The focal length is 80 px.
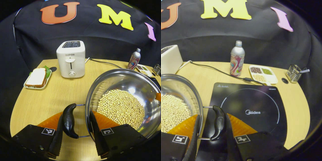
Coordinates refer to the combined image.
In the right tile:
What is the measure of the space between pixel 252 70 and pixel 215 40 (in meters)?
0.357

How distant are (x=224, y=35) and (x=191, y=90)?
52.2 centimetres

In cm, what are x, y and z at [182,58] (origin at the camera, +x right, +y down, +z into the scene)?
(-48.1, -23.4, 55.1)

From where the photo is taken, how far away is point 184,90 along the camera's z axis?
0.175m

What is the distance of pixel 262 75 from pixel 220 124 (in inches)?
16.16

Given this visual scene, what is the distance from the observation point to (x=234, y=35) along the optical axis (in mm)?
520

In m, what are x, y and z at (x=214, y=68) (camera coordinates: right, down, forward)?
(-0.154, -0.080, 0.461)

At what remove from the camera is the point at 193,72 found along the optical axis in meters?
0.410

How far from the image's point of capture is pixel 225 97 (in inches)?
10.67

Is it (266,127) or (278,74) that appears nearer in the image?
(266,127)

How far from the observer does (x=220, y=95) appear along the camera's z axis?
272 millimetres

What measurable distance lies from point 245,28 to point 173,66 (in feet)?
1.855

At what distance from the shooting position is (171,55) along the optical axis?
298 mm

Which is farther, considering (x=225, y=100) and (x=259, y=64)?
(x=259, y=64)

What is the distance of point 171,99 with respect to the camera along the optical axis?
0.557ft

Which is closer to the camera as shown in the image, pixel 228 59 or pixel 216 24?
pixel 216 24

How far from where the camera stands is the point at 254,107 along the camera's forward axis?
260 millimetres

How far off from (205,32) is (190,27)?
4.98 inches

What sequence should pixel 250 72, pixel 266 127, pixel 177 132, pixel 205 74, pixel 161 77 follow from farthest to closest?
pixel 250 72 > pixel 205 74 > pixel 266 127 > pixel 161 77 > pixel 177 132

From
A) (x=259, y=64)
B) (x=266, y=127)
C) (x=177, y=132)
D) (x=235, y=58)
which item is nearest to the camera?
(x=177, y=132)

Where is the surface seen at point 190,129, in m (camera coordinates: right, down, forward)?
(-0.055, 0.069, 0.068)

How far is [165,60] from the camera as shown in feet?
0.843

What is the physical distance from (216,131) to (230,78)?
0.344 m
